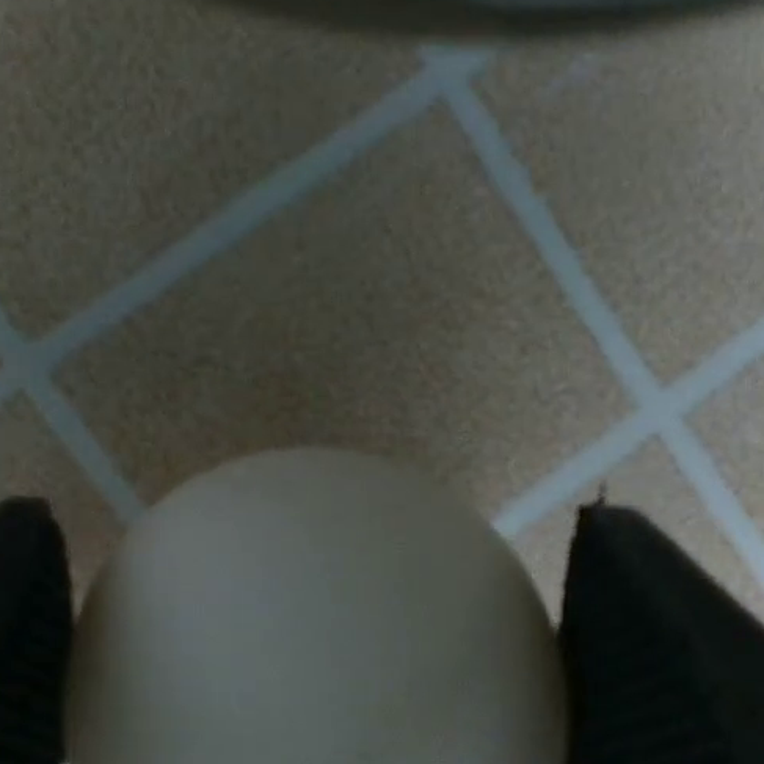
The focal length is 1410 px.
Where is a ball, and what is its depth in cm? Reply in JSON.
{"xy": [319, 650], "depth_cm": 9.9}
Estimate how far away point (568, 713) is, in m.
0.11
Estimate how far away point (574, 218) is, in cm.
13.5
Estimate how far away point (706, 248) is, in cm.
13.7
